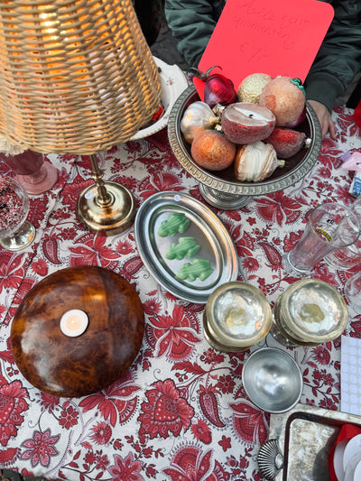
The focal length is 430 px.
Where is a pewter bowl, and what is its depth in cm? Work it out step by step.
Location: (226, 178)
Endpoints: (173, 152), (309, 169)
Size in pixels = sqrt((309 - 173)^2 + (169 - 152)^2) = 137 px
Real size ≈ 20.0 cm
Depth = focal length * real size / size in pixels = 430 * 20.0 / 137 = 62.8 cm
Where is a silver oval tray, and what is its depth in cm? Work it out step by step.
Location: (196, 229)
Endpoints: (145, 200), (219, 284)
Size in pixels = sqrt((219 - 145)^2 + (284 - 200)^2) = 112 px
Real size ≈ 18.4 cm
Depth = focal length * real size / size in pixels = 430 * 18.4 / 112 = 70.6 cm
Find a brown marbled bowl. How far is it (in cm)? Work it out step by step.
Location: (86, 348)
Endpoints: (24, 376), (131, 286)
Size in pixels = sqrt((131 - 24)^2 + (376 - 286)^2) = 140 px
Real size ≈ 19.4 cm
Depth = focal length * real size / size in pixels = 430 * 19.4 / 140 = 59.6 cm
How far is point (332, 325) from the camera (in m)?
0.571
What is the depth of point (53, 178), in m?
0.762
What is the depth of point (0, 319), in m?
0.654
